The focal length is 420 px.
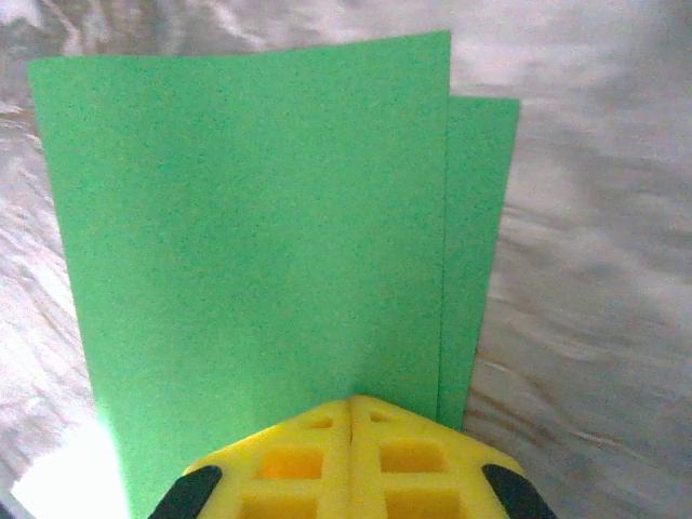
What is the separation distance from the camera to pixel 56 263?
0.15 meters

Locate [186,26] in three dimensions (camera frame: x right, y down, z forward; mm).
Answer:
(-33, -47, 85)

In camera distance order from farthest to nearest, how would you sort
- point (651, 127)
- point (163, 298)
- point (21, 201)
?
1. point (21, 201)
2. point (163, 298)
3. point (651, 127)

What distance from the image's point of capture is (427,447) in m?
0.07

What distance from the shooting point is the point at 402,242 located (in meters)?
0.07

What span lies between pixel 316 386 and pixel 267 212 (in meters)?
0.04

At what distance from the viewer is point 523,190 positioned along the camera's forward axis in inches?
2.46

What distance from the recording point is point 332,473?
0.203 ft

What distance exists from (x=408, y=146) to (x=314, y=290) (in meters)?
0.03

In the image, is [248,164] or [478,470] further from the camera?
[248,164]

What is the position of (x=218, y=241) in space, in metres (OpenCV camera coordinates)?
(-0.028, -0.004, 0.091)

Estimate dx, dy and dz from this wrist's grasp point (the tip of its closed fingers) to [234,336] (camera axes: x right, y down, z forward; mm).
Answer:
(-27, -18, 4)

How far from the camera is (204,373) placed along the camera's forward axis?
0.10m

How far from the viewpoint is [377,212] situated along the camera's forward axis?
7.4cm

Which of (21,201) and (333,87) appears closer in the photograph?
(333,87)

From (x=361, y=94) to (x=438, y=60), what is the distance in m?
0.01

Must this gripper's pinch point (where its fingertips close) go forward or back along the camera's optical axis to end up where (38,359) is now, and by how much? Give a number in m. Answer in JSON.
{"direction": "forward", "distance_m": 0.092}

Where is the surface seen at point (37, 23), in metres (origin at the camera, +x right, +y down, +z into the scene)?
(-0.081, -0.062, 0.110)

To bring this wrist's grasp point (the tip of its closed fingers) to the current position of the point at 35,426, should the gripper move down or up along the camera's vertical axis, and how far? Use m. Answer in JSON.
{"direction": "down", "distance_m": 0.051}

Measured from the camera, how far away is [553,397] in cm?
7.0

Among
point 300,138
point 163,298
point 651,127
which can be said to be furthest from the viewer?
point 163,298

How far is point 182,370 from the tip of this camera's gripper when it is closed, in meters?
0.05

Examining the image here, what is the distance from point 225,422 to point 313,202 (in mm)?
63

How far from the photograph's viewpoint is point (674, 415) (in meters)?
0.06

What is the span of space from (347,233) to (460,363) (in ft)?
0.10

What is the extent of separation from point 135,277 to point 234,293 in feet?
0.10
